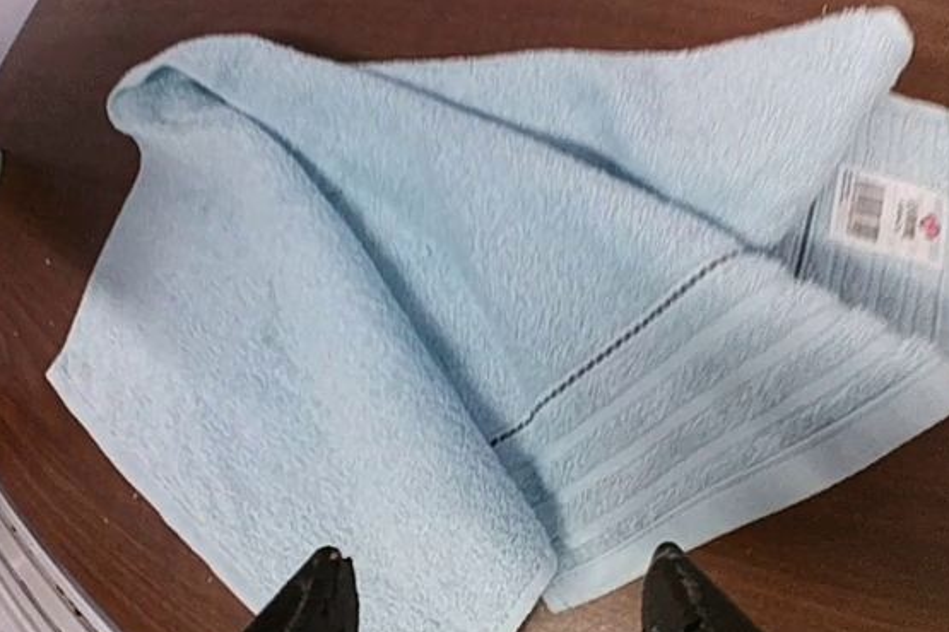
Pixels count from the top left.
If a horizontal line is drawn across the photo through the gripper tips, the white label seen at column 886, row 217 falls above it.
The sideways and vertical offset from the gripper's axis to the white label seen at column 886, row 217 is 14.3 cm to the right and 3.3 cm up.
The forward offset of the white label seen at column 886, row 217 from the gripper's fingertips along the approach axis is 10.6 cm.
